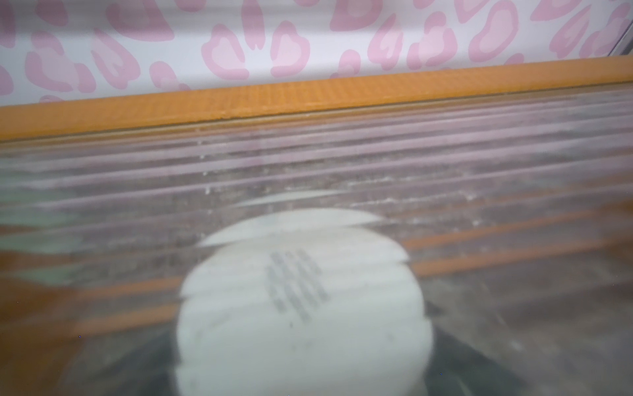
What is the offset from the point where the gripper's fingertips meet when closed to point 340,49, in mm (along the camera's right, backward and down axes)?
(42, -203, -237)

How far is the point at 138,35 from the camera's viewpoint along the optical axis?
254 mm

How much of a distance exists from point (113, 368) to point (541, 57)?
1.974ft

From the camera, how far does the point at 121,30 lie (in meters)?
0.250

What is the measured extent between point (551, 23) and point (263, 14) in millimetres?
405

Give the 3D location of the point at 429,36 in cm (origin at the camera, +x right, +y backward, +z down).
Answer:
(16.7, -30.6, -20.8)

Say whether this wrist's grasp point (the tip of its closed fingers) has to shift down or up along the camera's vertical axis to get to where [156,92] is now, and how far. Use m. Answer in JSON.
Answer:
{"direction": "up", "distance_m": 0.182}

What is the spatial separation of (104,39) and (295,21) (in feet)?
0.726

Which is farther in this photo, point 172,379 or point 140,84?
point 140,84

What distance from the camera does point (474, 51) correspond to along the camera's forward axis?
32.7 cm

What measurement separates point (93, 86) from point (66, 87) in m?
0.029

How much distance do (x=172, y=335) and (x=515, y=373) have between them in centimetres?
20.3

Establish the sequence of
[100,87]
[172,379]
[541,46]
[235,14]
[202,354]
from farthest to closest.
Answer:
[541,46], [100,87], [235,14], [202,354], [172,379]

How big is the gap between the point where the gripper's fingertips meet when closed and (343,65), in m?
0.314

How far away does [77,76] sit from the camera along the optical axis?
0.271 meters

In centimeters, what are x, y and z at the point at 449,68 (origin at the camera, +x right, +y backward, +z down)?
(21.5, -33.8, -18.4)

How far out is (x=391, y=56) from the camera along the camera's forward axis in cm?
31.4

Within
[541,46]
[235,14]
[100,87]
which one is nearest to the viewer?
[235,14]

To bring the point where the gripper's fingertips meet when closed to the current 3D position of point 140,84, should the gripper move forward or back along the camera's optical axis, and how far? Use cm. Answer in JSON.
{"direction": "forward", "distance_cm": 19.2}

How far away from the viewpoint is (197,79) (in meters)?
0.291

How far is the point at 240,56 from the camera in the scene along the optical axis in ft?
0.926

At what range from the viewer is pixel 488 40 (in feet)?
1.047

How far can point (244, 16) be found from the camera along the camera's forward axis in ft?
0.847

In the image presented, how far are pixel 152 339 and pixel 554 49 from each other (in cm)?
59.3

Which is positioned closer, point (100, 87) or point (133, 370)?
point (133, 370)

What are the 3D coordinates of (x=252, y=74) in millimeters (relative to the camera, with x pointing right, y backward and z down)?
(-77, -297, -154)

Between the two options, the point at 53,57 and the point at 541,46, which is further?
the point at 541,46
